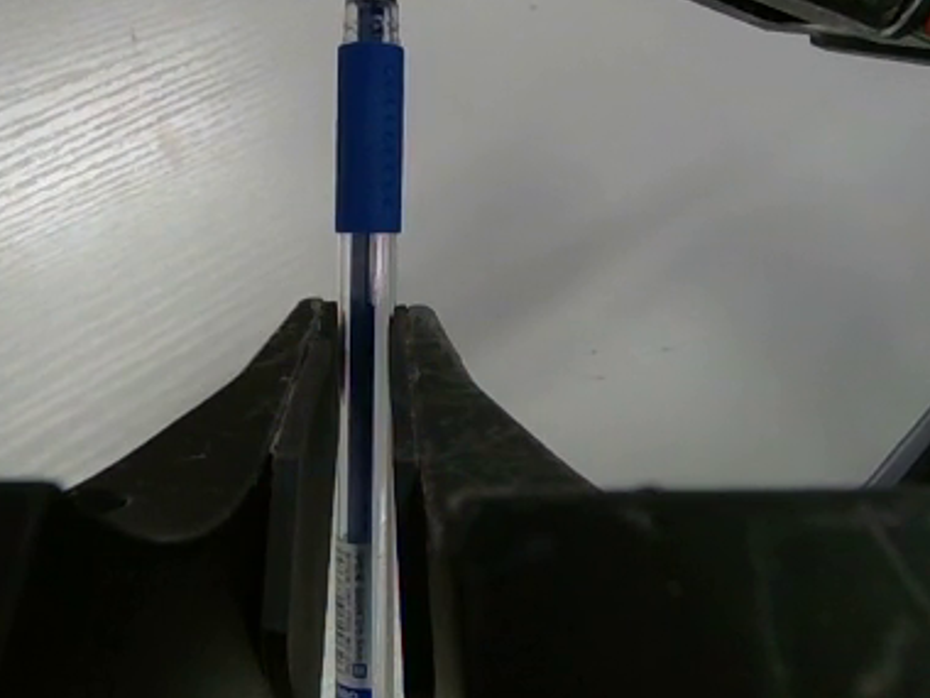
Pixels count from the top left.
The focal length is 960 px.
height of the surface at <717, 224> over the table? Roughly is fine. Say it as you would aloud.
Zero centimetres.
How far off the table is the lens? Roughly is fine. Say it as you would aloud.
Twenty-eight centimetres.
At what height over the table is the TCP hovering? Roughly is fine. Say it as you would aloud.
Fifteen centimetres.
